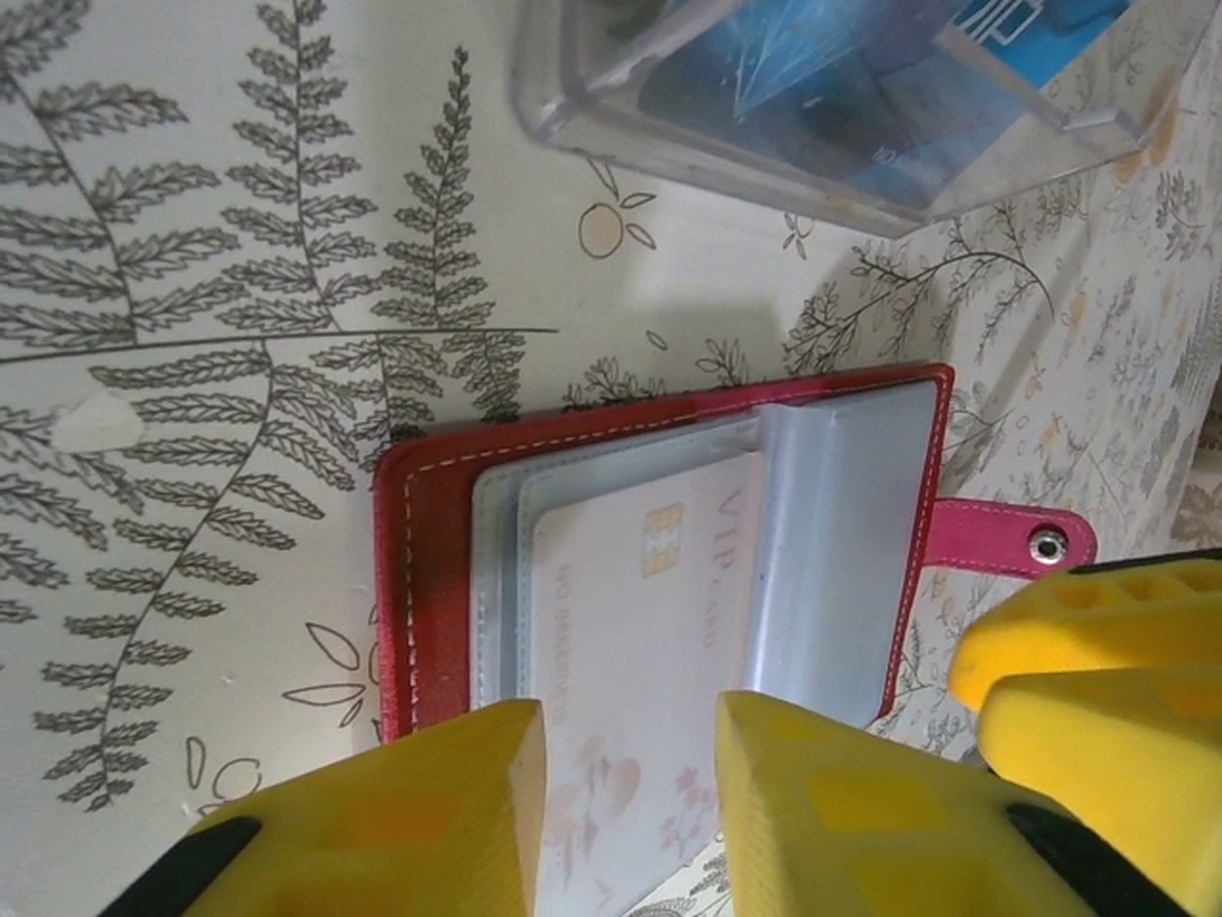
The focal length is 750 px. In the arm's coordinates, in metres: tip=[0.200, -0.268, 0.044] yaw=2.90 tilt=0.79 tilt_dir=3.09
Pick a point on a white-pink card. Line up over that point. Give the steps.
White-pink card: at (640, 574)
Spot straight below the gripper: (527, 665)
Gap right in the image ≈ 0.023 m
Gap up in the image ≈ 0.007 m
Image right, in the arm's axes = (cos(yaw), sin(yaw)) = (cos(2.90), sin(2.90)) = (-0.971, 0.239)
Image up, in the arm's axes = (-sin(yaw), cos(yaw)) = (-0.239, -0.971)
Move = gap right × image right + gap up × image up = 0.023 × (-0.971, 0.239) + 0.007 × (-0.239, -0.971) = (-0.024, -0.001) m
Goal = tip + move = (0.200, -0.268) + (-0.024, -0.001) = (0.176, -0.269) m
Length of the move = √((-0.024)² + (-0.001)²) = 0.024 m
Lined up to begin with (within 0.02 m)? 0.024 ≥ 0.02, so no
